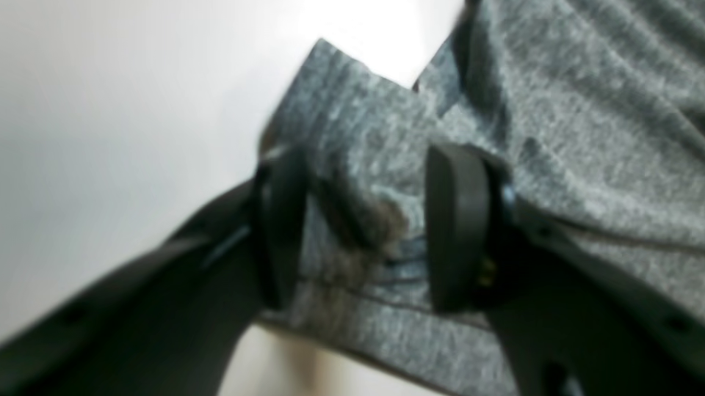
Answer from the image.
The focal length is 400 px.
The segment joining the spot at pixel 474,226 and the t-shirt located at 628,146 has a length of 183 mm.
In this image, the depth of the t-shirt located at 628,146 is roughly 213 mm.
The range from the camera to the spot at pixel 488,170 is 88 mm.
The spot at pixel 645,251 is at a depth of 208 mm.
Looking at the spot at pixel 474,226 and the spot at pixel 313,227, what sits nearer the lens is the spot at pixel 474,226.
The front-to-back separation from the spot at pixel 0,231 back to the spot at pixel 598,180 is 68 mm.
The estimated depth of the spot at pixel 318,46 from the camera is 165 mm.
